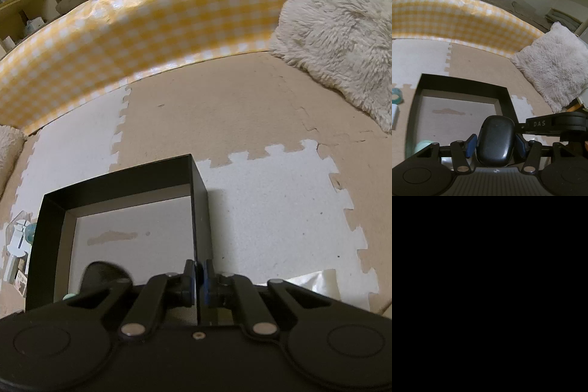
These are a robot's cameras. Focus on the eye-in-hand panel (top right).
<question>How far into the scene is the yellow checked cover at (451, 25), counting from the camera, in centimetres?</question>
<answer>Estimated at 37.7 centimetres.</answer>
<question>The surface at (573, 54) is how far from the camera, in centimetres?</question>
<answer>Maybe 36.2 centimetres.</answer>
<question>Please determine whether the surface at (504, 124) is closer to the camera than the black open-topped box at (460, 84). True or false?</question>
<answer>True.</answer>
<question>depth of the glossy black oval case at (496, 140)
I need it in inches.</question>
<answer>Close to 5.0 inches.</answer>
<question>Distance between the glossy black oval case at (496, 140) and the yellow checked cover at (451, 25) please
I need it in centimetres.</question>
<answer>Approximately 46.6 centimetres.</answer>
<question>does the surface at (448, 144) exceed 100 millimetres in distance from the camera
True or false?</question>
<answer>True.</answer>
